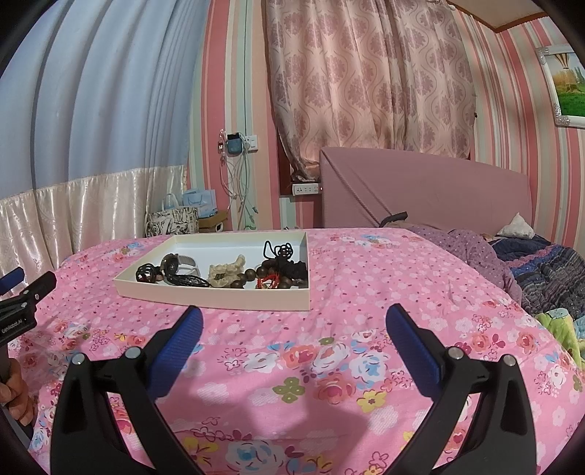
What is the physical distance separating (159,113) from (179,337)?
1057mm

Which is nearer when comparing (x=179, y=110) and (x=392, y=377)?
(x=392, y=377)

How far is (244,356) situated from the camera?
0.677 ft

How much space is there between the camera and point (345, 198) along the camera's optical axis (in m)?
1.138

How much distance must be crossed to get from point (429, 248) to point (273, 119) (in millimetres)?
1050

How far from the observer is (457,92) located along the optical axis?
0.988 metres

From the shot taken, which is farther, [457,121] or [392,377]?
[457,121]

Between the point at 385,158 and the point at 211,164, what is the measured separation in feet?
3.261

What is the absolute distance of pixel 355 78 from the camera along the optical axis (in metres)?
0.988

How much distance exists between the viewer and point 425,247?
456 mm

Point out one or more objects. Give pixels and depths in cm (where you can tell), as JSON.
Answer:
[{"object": "watch", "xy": [179, 266]}, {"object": "pink headboard", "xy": [438, 190], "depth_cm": 113.8}, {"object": "shallow white tray", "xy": [216, 292], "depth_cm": 27.8}, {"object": "cream scrunchie", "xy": [225, 272], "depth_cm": 34.1}, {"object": "pink floral bedspread", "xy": [329, 365], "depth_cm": 19.0}]

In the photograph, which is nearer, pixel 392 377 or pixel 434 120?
pixel 392 377

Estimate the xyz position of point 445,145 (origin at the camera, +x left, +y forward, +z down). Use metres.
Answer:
(-1.001, 1.142, -0.619)

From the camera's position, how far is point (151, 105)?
25.94 inches

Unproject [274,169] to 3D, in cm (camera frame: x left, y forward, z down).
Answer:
(10.2, 121.6, -39.0)

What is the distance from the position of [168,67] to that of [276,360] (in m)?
1.179

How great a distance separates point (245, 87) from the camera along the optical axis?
1.062 metres

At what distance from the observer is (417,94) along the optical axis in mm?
1023
